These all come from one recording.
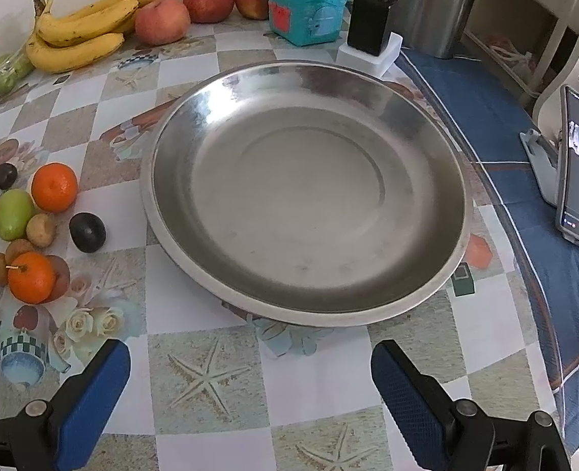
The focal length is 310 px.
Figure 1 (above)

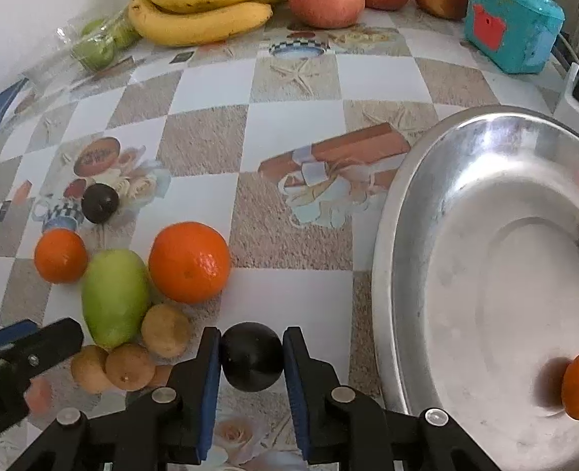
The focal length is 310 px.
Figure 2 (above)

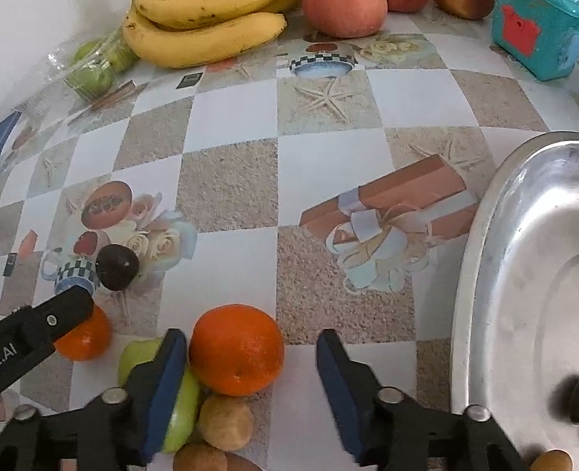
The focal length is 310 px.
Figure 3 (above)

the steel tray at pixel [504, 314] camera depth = 12.0 centimetres
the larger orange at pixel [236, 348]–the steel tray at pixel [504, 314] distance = 12.4 centimetres
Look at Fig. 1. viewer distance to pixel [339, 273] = 19.6 centimetres
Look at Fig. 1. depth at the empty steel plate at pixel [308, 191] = 22.4 centimetres
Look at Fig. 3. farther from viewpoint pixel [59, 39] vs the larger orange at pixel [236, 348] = Pixel [59, 39]
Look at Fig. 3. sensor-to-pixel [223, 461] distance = 10.7 centimetres
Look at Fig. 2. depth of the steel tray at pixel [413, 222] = 13.7 centimetres
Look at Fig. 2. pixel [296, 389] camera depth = 8.4 centimetres
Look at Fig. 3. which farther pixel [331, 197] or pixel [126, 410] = Pixel [331, 197]
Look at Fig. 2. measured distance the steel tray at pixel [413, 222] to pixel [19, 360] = 17.7 centimetres
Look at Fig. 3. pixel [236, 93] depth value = 21.5 centimetres
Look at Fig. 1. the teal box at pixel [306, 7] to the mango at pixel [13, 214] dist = 35.0 centimetres
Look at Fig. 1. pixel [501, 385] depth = 16.4 centimetres
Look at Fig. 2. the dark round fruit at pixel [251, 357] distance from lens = 10.3 centimetres
